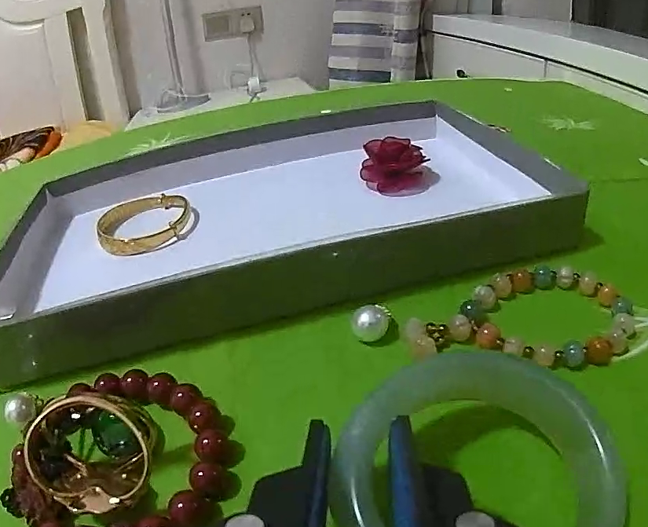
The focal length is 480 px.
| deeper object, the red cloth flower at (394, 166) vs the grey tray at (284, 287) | The red cloth flower |
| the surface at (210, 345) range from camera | 18.9 centimetres |
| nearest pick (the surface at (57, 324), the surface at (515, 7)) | The surface at (57, 324) |
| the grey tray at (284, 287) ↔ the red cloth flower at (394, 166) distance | 12.5 centimetres |
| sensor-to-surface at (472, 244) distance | 20.3 centimetres |
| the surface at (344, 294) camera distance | 19.9 centimetres |
